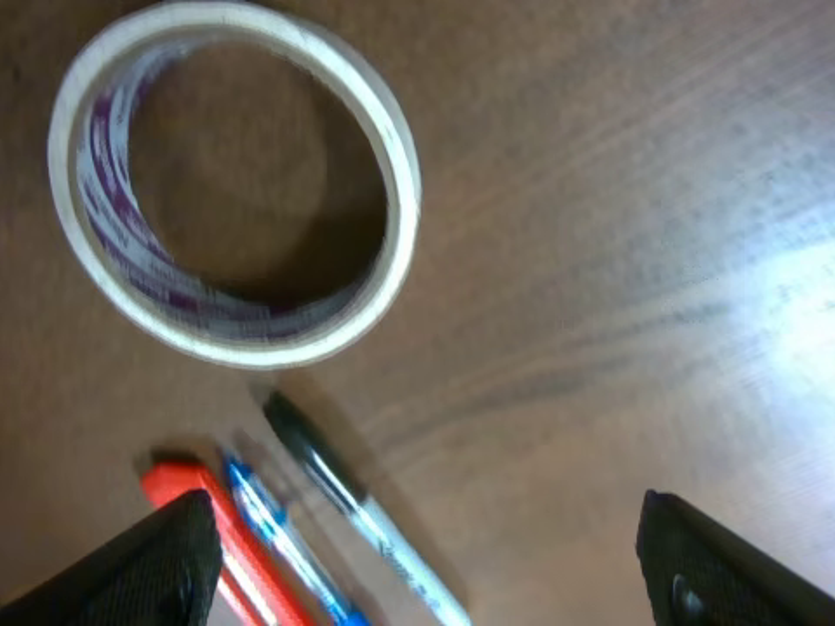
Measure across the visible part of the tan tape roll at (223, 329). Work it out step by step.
Actual span ≈ 8.9 cm
Edge pixels: (50, 144), (416, 222)
Span in pixels = √((416 - 50)² + (222 - 144)²) = 374 px
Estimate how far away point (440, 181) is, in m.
0.162
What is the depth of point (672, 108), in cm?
15.2
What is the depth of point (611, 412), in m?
0.195
